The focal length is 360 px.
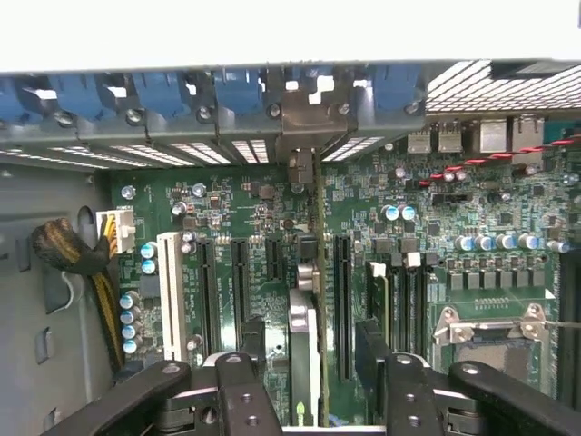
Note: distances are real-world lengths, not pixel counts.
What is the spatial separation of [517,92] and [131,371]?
0.790 ft

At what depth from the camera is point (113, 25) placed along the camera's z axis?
0.200 ft

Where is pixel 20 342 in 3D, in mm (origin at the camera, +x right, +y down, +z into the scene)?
(-108, 49, 142)

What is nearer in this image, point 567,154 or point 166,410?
point 166,410

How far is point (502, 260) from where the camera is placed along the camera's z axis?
221 millimetres

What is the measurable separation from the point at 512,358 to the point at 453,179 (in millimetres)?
121

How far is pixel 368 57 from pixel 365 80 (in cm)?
4.1

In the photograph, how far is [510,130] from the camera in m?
0.19

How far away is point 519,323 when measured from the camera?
0.22m

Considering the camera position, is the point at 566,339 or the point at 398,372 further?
the point at 566,339

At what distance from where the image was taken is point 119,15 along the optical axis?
2.40 inches

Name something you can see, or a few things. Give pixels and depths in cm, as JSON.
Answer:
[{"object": "motherboard", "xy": [454, 219], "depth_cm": 21.8}, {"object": "gpu", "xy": [308, 337], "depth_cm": 14.6}]

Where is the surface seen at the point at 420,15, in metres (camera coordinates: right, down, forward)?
(0.023, -0.037, 0.063)

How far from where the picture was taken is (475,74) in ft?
0.40

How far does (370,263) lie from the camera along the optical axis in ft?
0.67

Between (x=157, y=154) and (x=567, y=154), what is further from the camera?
(x=567, y=154)

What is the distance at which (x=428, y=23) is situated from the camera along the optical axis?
63 mm

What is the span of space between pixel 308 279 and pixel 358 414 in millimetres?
120
